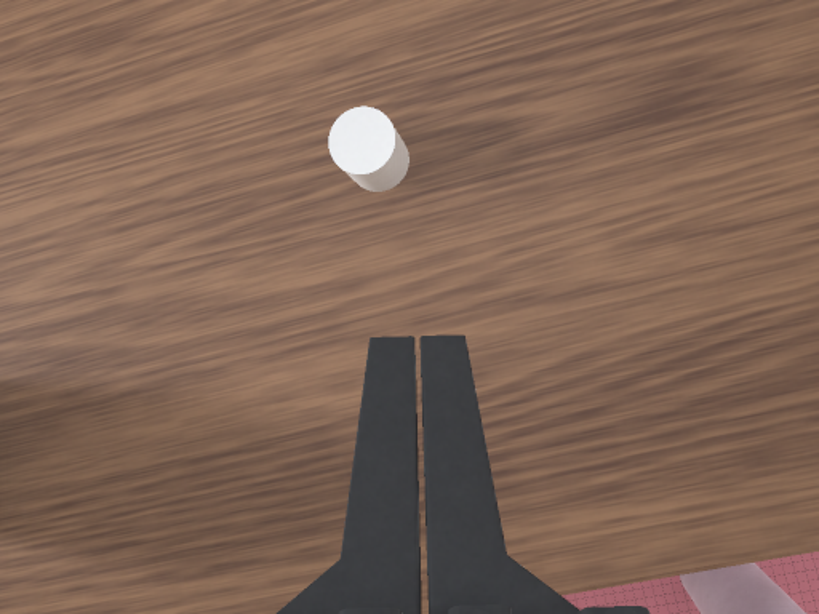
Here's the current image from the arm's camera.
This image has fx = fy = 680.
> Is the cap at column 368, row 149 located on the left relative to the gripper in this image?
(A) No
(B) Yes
B
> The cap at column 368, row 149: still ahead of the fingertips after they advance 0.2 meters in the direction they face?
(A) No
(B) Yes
A
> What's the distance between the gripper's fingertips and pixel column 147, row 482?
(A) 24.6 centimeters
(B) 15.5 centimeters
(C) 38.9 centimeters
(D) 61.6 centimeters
B
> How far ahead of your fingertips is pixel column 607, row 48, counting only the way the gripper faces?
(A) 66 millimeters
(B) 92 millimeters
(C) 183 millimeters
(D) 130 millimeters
D
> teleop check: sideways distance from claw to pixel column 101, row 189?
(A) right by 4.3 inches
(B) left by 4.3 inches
B
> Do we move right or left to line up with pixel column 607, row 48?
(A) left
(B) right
B
